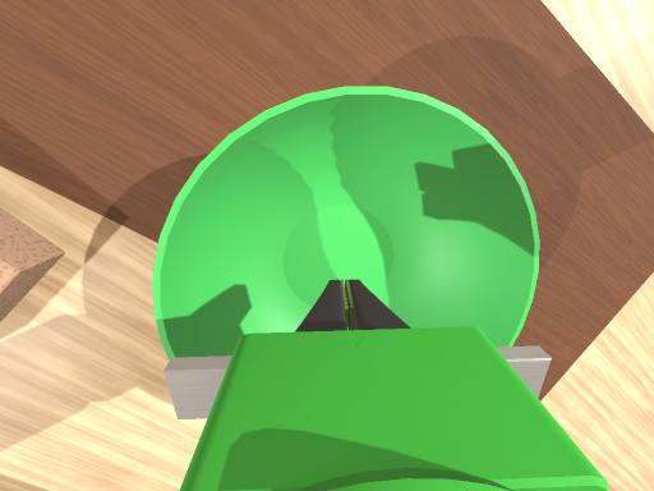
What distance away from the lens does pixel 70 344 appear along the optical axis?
192 millimetres

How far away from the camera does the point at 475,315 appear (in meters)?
0.184

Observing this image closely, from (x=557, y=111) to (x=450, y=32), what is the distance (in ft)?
0.318

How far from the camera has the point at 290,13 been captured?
159 mm

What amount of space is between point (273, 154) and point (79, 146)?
0.114 meters

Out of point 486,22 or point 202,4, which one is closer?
point 202,4

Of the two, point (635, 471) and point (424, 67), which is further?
point (635, 471)

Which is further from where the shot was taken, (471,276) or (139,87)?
(471,276)

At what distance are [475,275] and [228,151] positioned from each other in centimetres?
16.2

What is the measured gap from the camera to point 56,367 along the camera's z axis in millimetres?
195

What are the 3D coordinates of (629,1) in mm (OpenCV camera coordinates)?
(198, -160, 188)

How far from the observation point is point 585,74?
7.73 inches

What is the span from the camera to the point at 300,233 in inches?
7.53

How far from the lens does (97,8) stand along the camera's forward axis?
0.146 meters

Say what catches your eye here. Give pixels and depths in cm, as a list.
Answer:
- bowl [348, 215]: 19.3 cm

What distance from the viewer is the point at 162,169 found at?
0.171m

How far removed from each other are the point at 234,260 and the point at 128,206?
0.237 feet

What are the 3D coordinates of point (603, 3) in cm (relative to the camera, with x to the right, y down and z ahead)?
(17.9, -15.7, 18.5)
